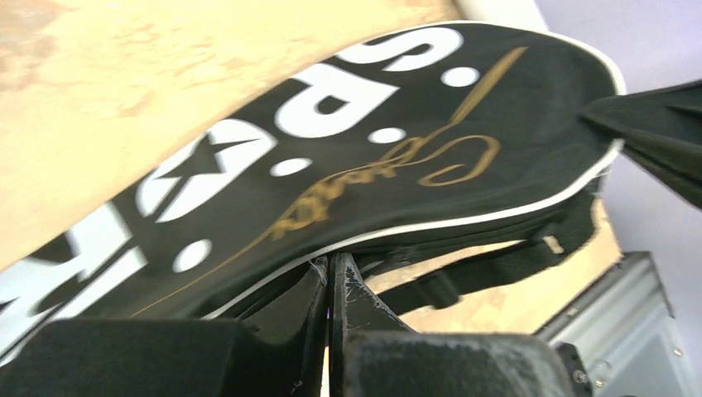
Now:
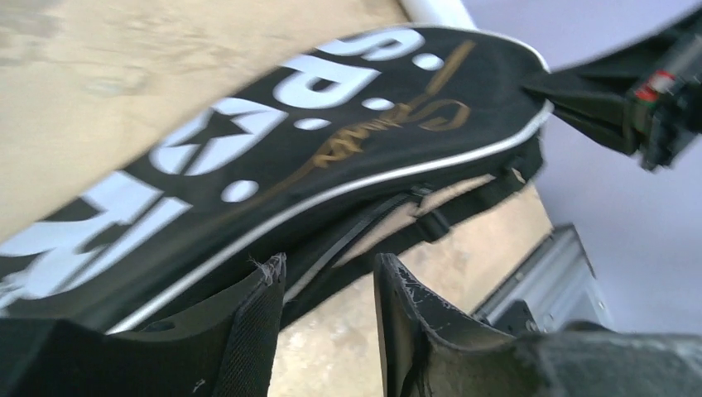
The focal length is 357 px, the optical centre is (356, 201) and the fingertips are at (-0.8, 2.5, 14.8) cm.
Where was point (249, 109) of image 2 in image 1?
[242, 138]
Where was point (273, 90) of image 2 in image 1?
[276, 111]
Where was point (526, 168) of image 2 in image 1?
[568, 236]
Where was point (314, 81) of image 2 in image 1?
[323, 100]
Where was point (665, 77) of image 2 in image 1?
out of view
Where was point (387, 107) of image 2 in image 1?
[396, 141]
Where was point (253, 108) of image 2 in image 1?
[246, 137]
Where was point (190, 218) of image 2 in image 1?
[136, 285]
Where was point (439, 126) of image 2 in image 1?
[447, 175]
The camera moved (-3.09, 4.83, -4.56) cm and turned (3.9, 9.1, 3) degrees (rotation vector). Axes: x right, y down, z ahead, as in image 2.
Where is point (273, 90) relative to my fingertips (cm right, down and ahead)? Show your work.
Match in image 1: (276, 111)
Lens distortion: small
Without the rotation = (276, 111) rotated by (-3.9, -9.1, -3) degrees = (211, 139)
Disparity in x = 211 - 273 = -62 px
Pixels from centre = 211 - 356 = -145 px
Depth = (focal length × move right - pixels from centre × move ahead) / disparity = (357 × (-3.09) - (-145) × (-4.56)) / (-62) = (-1103.13 - 661.2) / (-62) = -1764.33 / (-62) = 28.5 cm
Right of the camera = (x - centre x) × depth / focal length = (273 - 356) × 28.5 / 357 = -6.6 cm
Down from the camera = (y - centre y) × depth / focal length = (90 - 201) × 28.5 / 357 = -8.9 cm
Offset = (right, down, depth) - fingertips = (-6.6, -8.9, 28.5) - (-0.8, 2.5, 14.8) = (-5.8, -11.4, 13.7) cm
Between the fingers? no
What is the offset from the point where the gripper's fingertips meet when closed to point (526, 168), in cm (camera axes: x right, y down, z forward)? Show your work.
Match in image 1: (568, 236)
Lens distortion: small
Without the rotation = (568, 236) rotated by (-3.9, -9.1, -3) degrees = (501, 248)
Disparity in y = 248 - 168 = 80 px
Pixels from centre = 248 - 201 = 47 px
Depth = (focal length × move down - pixels from centre × move ahead) / disparity = (357 × 4.83 - 47 × (-4.56)) / 80 = (1724.31 - (-214.32)) / 80 = 1938.63 / 80 = 24.2 cm
Right of the camera = (x - centre x) × depth / focal length = (526 - 356) × 24.2 / 357 = 11.5 cm
Down from the camera = (y - centre y) × depth / focal length = (168 - 201) × 24.2 / 357 = -2.2 cm
Offset = (right, down, depth) - fingertips = (11.5, -2.2, 24.2) - (-0.8, 2.5, 14.8) = (12.3, -4.7, 9.4) cm
Between the fingers? no
